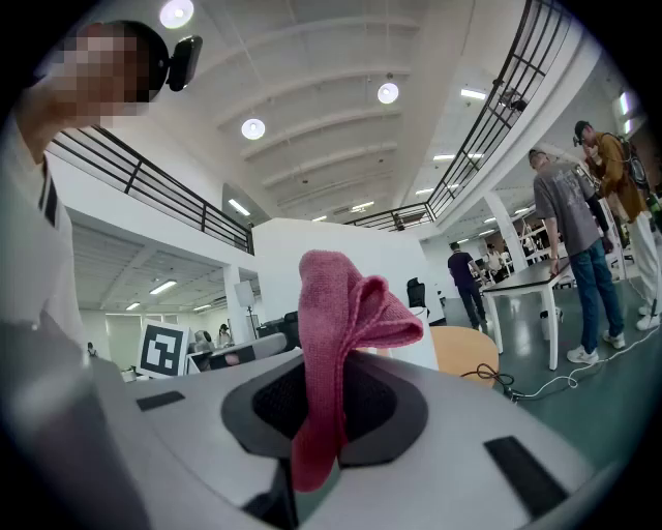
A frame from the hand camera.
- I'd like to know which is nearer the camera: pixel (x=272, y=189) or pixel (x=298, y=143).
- The nearer one is pixel (x=298, y=143).
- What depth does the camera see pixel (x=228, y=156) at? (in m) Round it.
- Somewhere near 3.6 m.
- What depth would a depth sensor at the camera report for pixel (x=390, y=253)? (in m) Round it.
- Roughly 3.4 m from the viewpoint.
